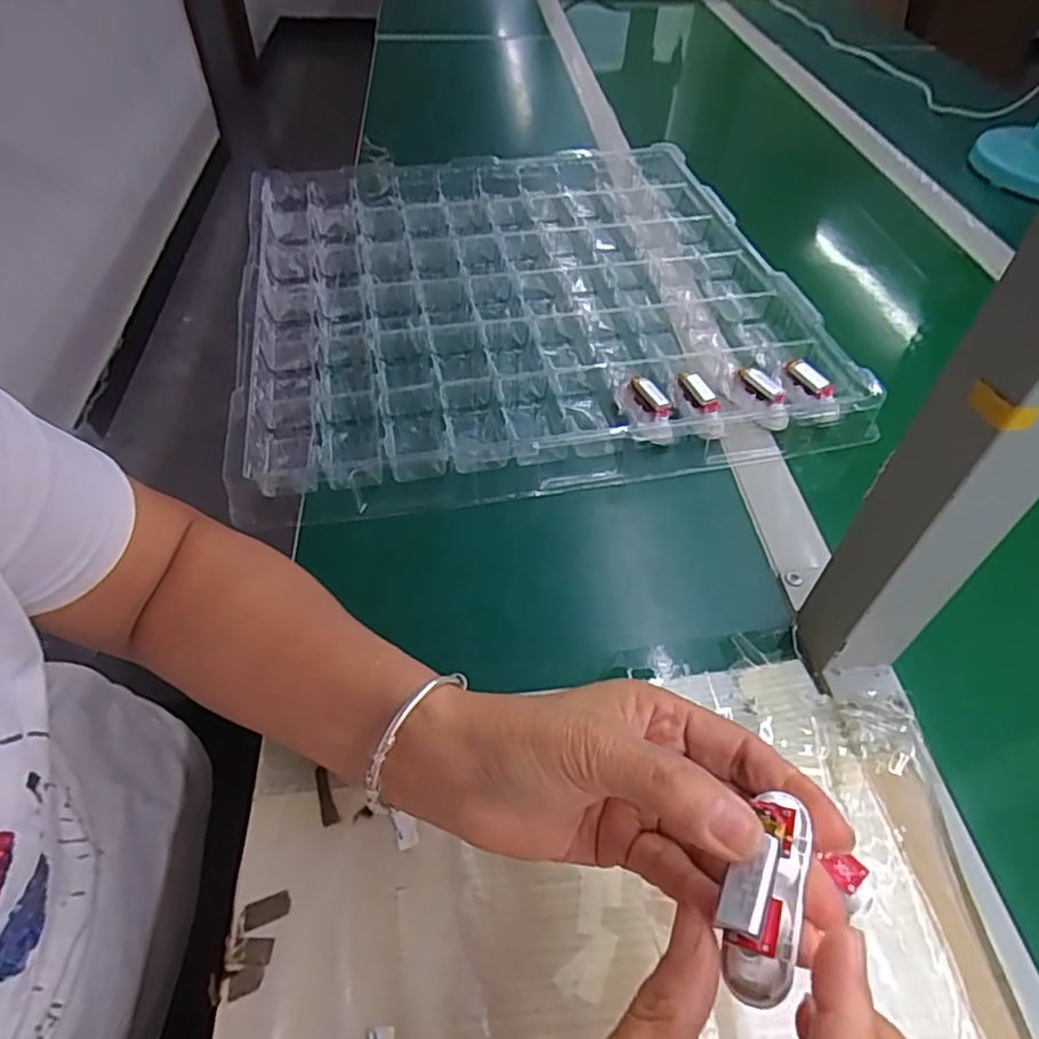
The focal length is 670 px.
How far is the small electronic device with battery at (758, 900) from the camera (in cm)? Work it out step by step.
Opposite edges: (778, 792), (745, 1005)
Actual span ≈ 6.7 cm
Span in pixels = √((778 − 745)² + (1005 − 792)²) = 216 px
Distance = focal length × actual span / span in pixels = 670 × 6.7 / 216 = 20.8 cm
